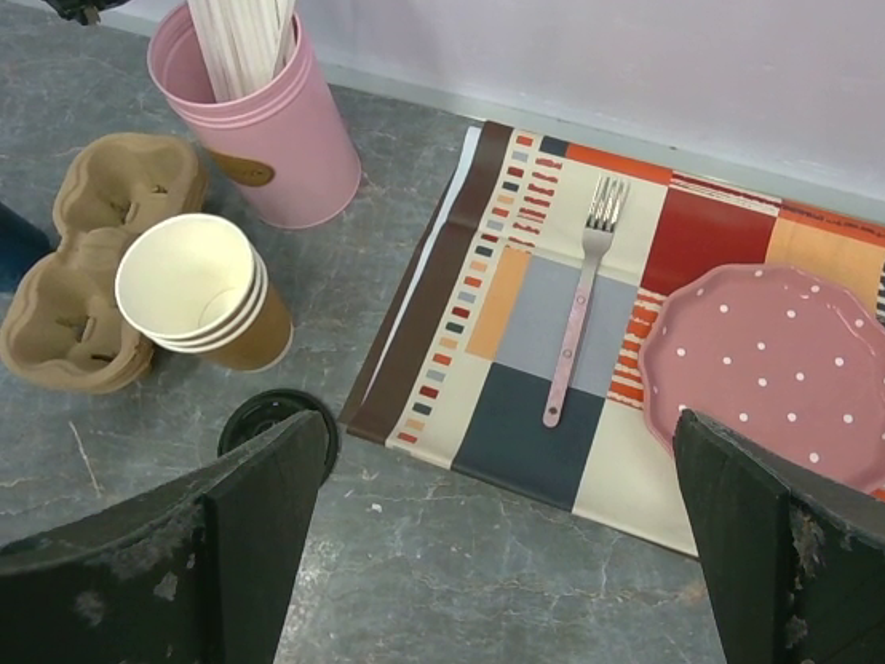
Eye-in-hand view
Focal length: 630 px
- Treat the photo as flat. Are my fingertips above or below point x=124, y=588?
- above
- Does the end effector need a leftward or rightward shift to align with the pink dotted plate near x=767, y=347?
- right
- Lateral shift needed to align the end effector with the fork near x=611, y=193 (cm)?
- right: 9.4 centimetres
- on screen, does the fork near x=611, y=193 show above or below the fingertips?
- above
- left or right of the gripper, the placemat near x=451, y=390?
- left
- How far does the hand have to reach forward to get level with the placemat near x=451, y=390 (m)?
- 0.204 metres
